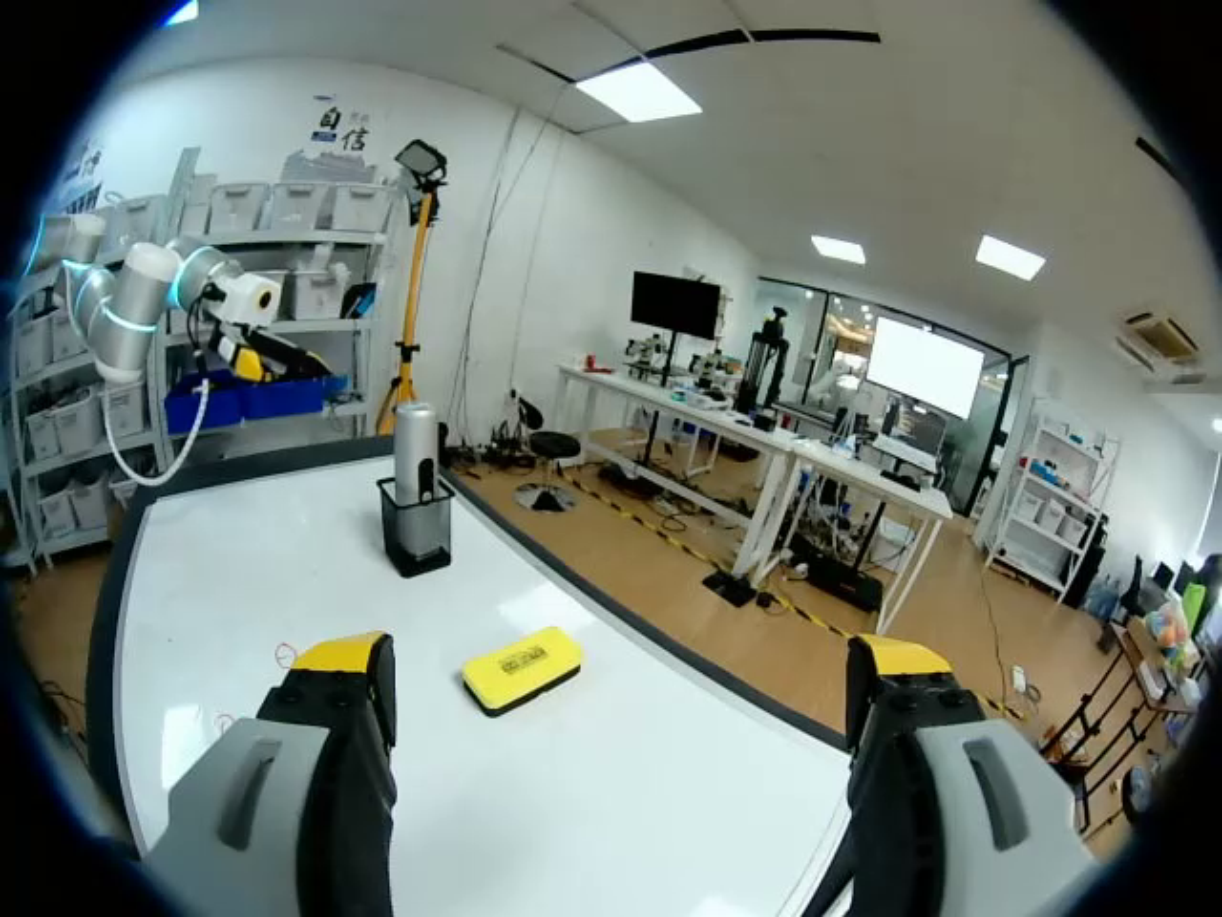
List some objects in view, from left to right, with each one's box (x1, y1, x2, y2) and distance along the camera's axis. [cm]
1. white storage bin: [332, 183, 391, 233]; 122.9 cm
2. black mesh pen holder: [376, 478, 454, 579]; 40.9 cm
3. yellow whiteboard eraser: [462, 627, 582, 716]; 29.1 cm
4. black stool: [514, 432, 580, 512]; 210.0 cm
5. white desk: [554, 365, 798, 577]; 173.7 cm
6. black monitor: [630, 271, 720, 340]; 241.3 cm
7. white desk: [752, 441, 953, 632]; 127.9 cm
8. large white screen: [867, 317, 983, 418]; 145.7 cm

